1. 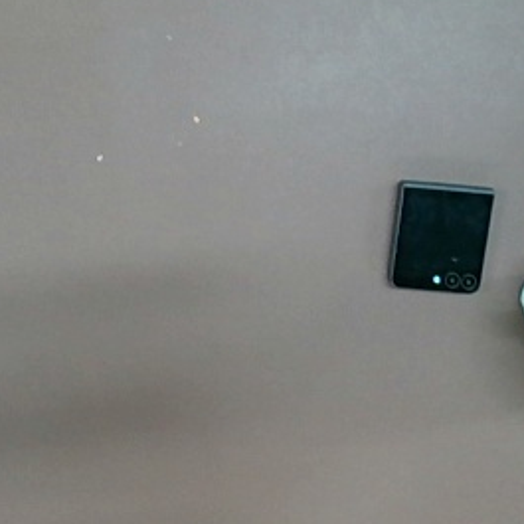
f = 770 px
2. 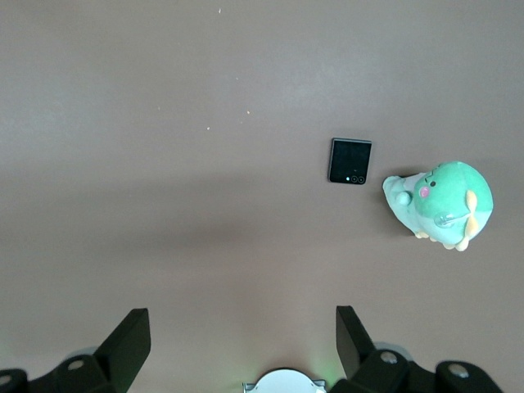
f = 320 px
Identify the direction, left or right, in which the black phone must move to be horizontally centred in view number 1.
left

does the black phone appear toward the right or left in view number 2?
right

